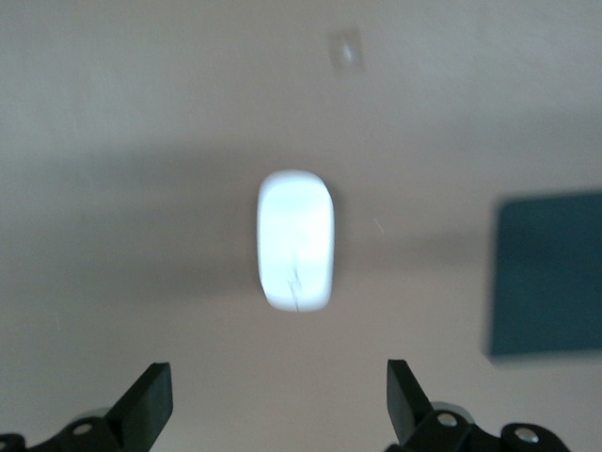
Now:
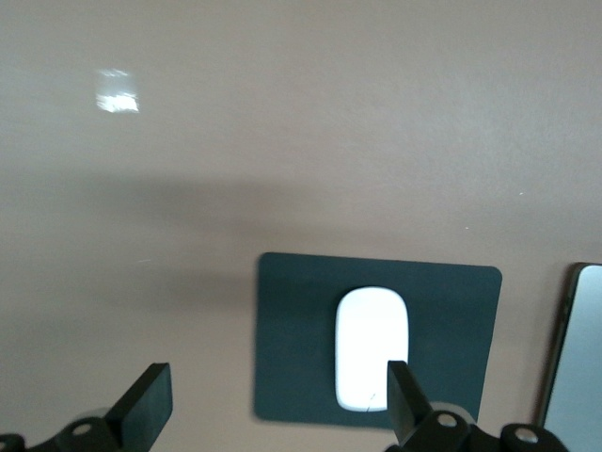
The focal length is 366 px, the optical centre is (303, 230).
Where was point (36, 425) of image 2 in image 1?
[278, 392]
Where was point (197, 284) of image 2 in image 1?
[434, 239]
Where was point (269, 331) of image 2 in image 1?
[506, 274]
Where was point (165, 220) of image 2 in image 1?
[402, 179]
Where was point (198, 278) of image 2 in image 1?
[435, 232]
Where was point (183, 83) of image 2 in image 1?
[421, 27]
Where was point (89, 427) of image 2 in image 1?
on the gripper
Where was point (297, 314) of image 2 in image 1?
[535, 253]
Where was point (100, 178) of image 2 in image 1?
[333, 145]
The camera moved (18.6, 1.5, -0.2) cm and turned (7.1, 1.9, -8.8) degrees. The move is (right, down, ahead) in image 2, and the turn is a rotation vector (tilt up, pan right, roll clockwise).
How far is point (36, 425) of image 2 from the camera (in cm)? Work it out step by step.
Same point in image 1: (278, 392)
Lens distortion: small
With the camera's turn undone = (278, 392) rotated by (-7.1, -1.9, 8.8) degrees = (234, 443)
Parallax in x = 234 - 36 = 198 px
Pixels from centre = 234 - 303 = -69 px
Depth = (focal length × move right - pixels from centre × move ahead) / parallax = (366 × 18.6 - (-69) × (-0.2)) / 198 = (6807.6 - 13.8) / 198 = 6793.8 / 198 = 34.3 cm
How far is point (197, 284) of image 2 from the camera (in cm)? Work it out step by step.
Same point in image 1: (434, 239)
Lens distortion: small
With the camera's turn undone = (434, 239) rotated by (-7.1, -1.9, 8.8) degrees = (416, 303)
Parallax in x = 416 - 197 = 219 px
Pixels from centre = 416 - 303 = 113 px
Depth = (focal length × move right - pixels from centre × move ahead) / parallax = (366 × 18.6 - 113 × (-0.2)) / 219 = (6807.6 - (-22.6)) / 219 = 6830.2 / 219 = 31.2 cm
